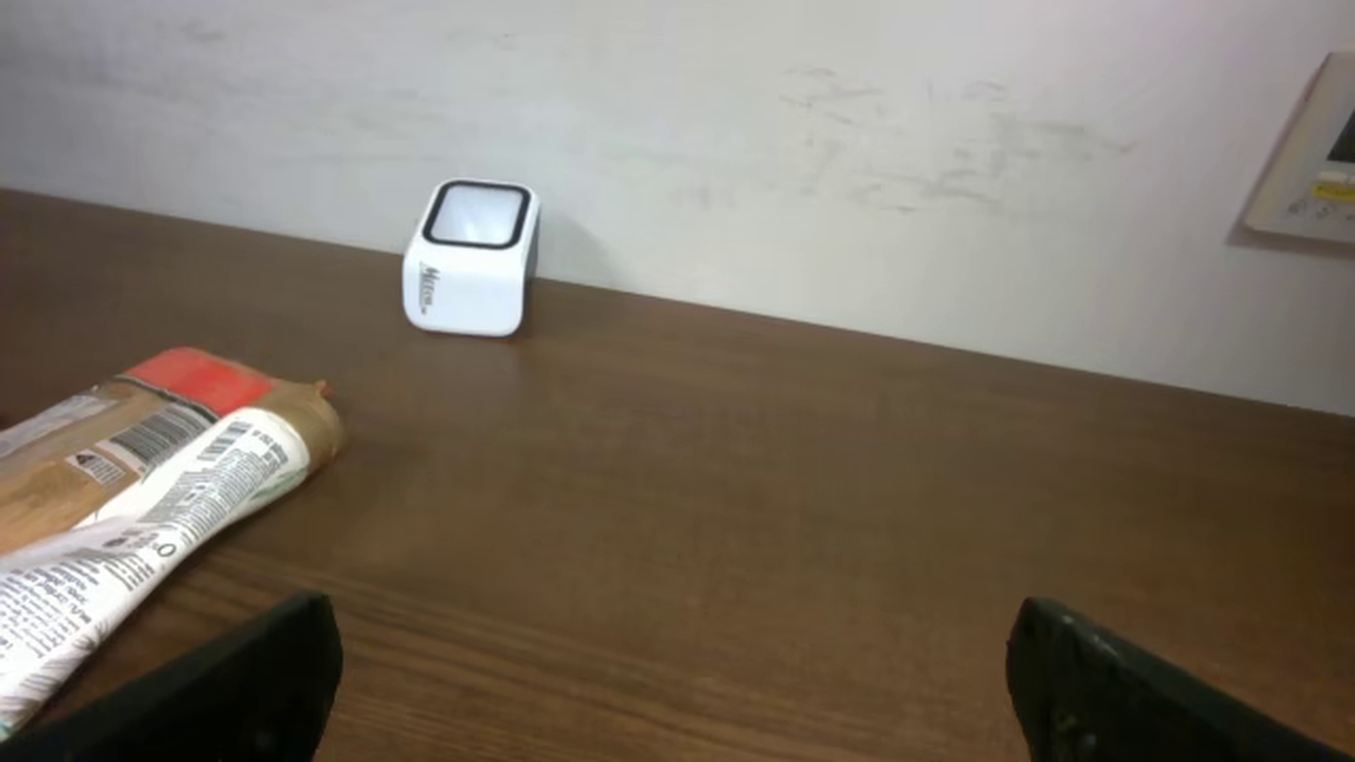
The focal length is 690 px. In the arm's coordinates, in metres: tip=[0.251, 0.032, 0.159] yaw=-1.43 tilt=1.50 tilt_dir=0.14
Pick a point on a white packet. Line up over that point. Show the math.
White packet: at (81, 574)
Spot straight below the gripper: below the image
Offset right in the image: about -0.210 m
Offset up in the image: about 0.119 m
Image right, in the arm's axes = (cos(yaw), sin(yaw)) = (cos(-1.43), sin(-1.43)) = (0.140, -0.990)
Image up, in the arm's axes = (-sin(yaw), cos(yaw)) = (0.990, 0.140)
Move = offset right * image right + offset up * image up = -0.210 * (0.140, -0.990) + 0.119 * (0.990, 0.140) = (0.088, 0.225) m
Goal = tip + move = (0.251, 0.032) + (0.088, 0.225) = (0.339, 0.257) m
Distance to move = sqrt(0.088^2 + 0.225^2) = 0.242 m
Lined up before moving (within 0.02 m)? 0.242 >= 0.02, so no
